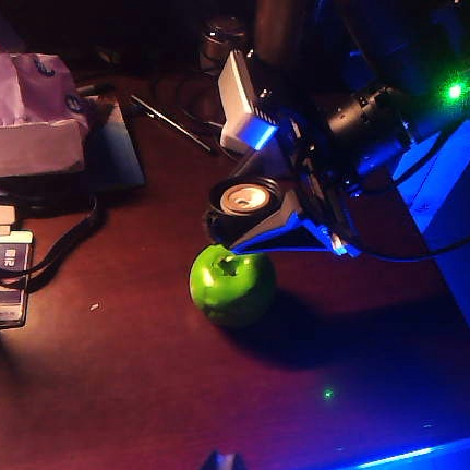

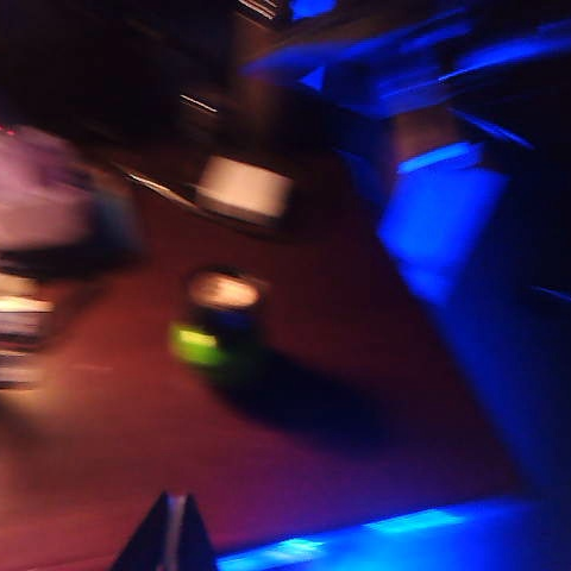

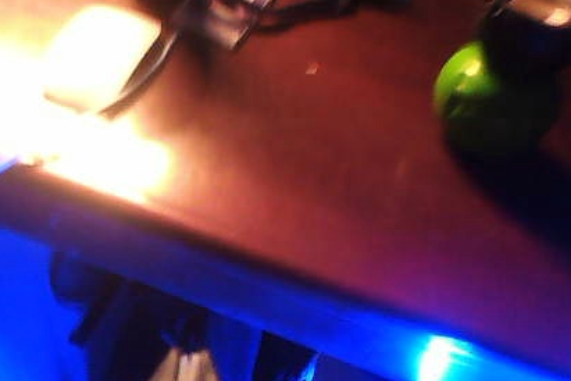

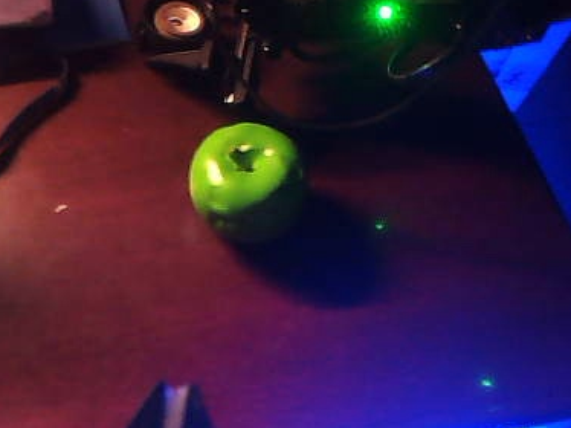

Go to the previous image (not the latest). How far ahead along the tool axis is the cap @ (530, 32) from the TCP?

It's 0.301m.

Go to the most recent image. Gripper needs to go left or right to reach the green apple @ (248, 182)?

Going by the photo, right.

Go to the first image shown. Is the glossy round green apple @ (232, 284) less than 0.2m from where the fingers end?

Nope

